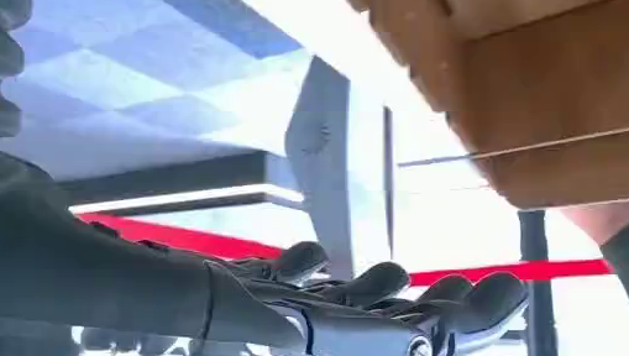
How far off is the surface at x=372, y=249 from whoever took this picture? Measure in feet. A rough figure will do.
About 5 ft.

Which one is more in the foreground, the surface at x=46, y=36 or the tray near x=597, y=14?
The tray near x=597, y=14.

The surface at x=194, y=10 or the surface at x=382, y=189: which one is nearer the camera?
The surface at x=382, y=189.

Measure the surface at x=46, y=36 to the tray near x=597, y=14, straight line. Measure in feet. A rough figure will do.
About 7 ft.

Quick check: how far is the surface at x=518, y=57 from the surface at x=372, y=249? Measure in feet. A rough figure will do.
About 4 ft.

How far does the camera sit from the surface at x=92, y=6? Measure in feet. A rough figure will do.
About 6 ft.

The surface at x=278, y=166 and the surface at x=518, y=57: which is further from the camera?
The surface at x=278, y=166.

Quick check: how far is the surface at x=194, y=10 from the surface at x=382, y=189? Measure in feet. A rough figure will do.
About 3 ft.

